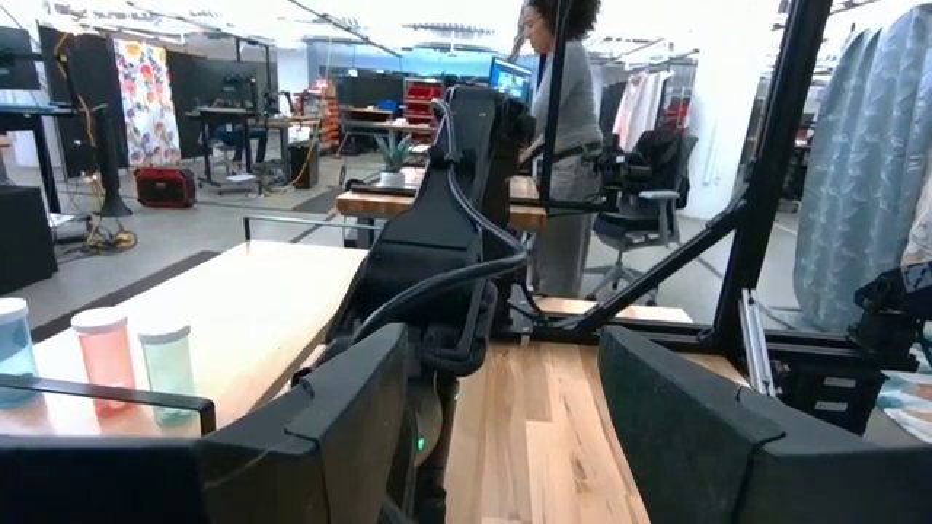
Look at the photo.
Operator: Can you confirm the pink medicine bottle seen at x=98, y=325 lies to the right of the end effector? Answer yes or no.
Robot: No
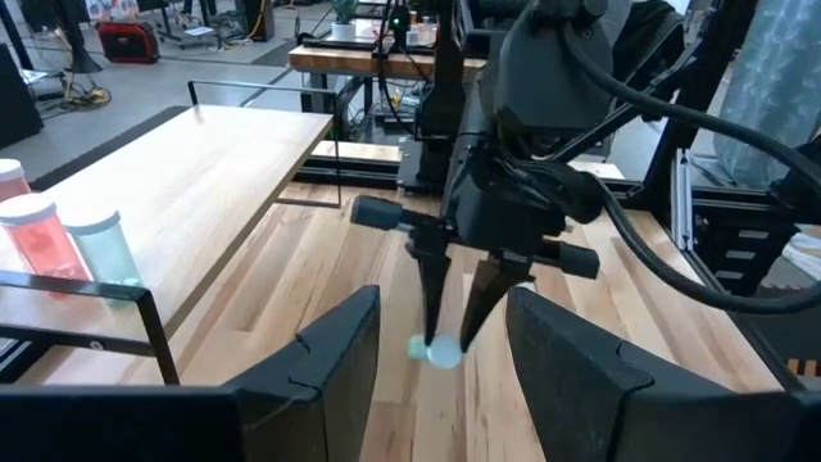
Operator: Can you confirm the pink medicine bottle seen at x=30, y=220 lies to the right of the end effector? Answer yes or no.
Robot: No
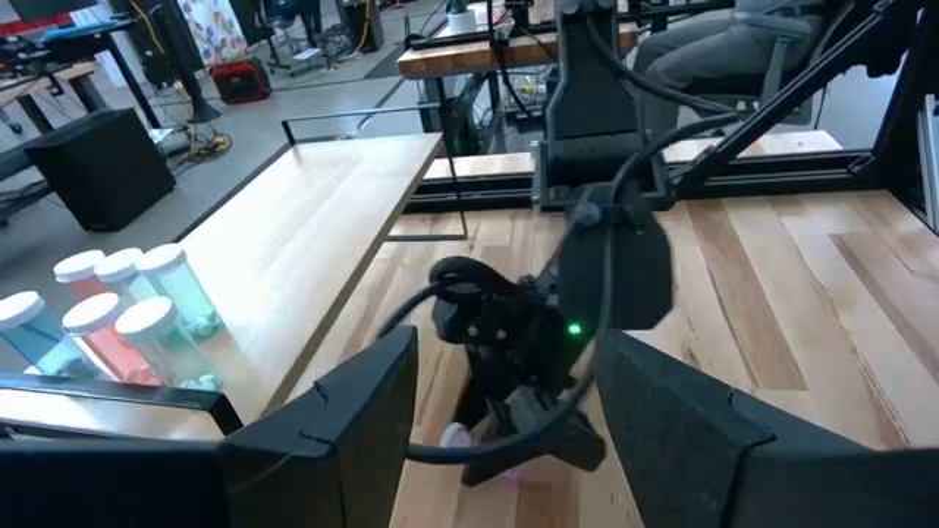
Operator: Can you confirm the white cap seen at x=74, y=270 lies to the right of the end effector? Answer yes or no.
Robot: No
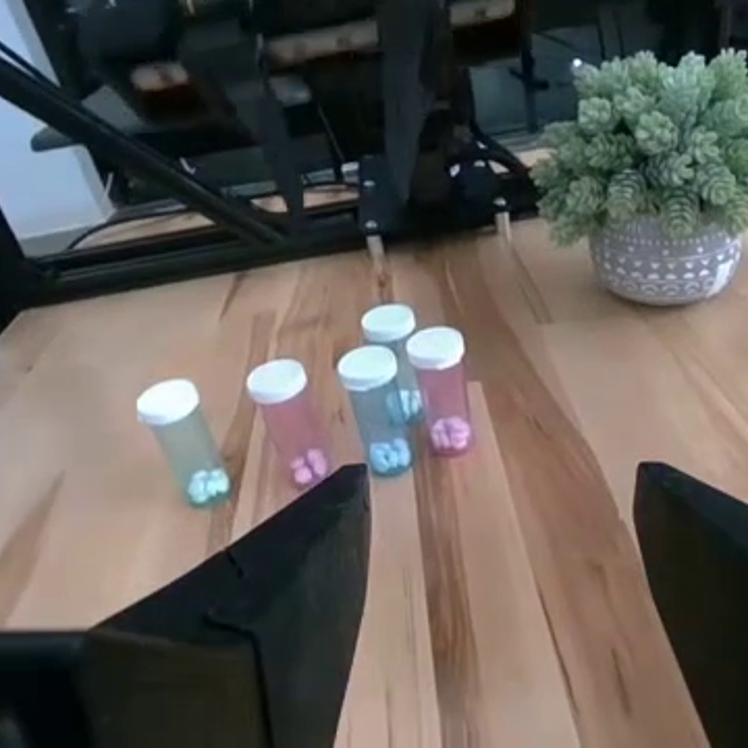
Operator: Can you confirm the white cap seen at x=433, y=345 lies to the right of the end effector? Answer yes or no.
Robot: No
